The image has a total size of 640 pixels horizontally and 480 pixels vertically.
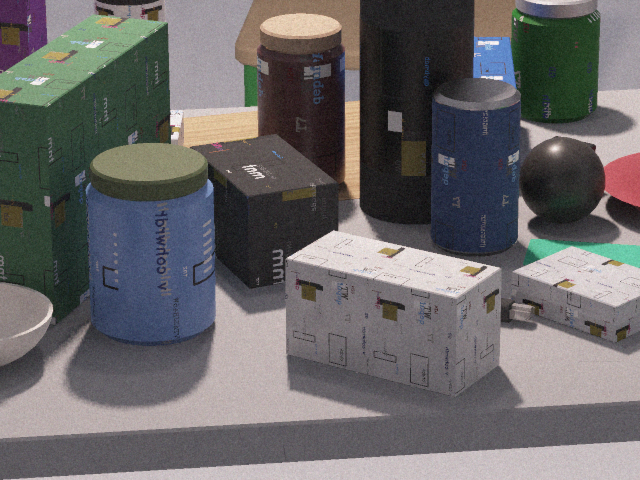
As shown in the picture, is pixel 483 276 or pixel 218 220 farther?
pixel 218 220

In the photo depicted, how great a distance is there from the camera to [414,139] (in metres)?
2.013

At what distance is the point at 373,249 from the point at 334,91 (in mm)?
300

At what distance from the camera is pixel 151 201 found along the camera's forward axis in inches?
70.34

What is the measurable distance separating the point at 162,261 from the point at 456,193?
26.8 centimetres

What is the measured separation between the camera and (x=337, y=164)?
2097mm

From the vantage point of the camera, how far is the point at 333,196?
1.922 metres

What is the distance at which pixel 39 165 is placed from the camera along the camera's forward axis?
1.817m

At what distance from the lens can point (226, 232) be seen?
1.947m

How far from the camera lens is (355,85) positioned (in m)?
5.130

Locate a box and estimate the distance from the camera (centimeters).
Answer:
(582, 292), 184.0 centimeters

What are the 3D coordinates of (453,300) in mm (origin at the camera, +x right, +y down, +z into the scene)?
(87, 39, 1721)

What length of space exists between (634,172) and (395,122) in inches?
8.67

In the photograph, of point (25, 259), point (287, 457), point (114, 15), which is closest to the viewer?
point (287, 457)

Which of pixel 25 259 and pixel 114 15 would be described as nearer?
pixel 25 259

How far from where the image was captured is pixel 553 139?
202.4 centimetres

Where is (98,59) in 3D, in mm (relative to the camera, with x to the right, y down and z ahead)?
(-159, -130, 1896)

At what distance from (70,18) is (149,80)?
363.4 cm
